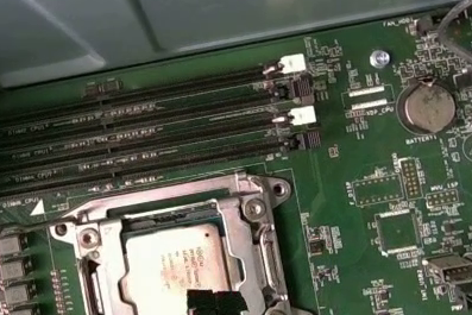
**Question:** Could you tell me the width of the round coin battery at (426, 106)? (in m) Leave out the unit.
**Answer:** 0.022

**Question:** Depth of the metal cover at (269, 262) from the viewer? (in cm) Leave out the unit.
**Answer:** 19.0

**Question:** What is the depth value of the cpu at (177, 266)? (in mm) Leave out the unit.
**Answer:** 190

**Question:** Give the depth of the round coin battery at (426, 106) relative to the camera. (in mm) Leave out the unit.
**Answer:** 190

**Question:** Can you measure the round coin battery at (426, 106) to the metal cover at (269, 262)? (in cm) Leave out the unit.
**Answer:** 9.0

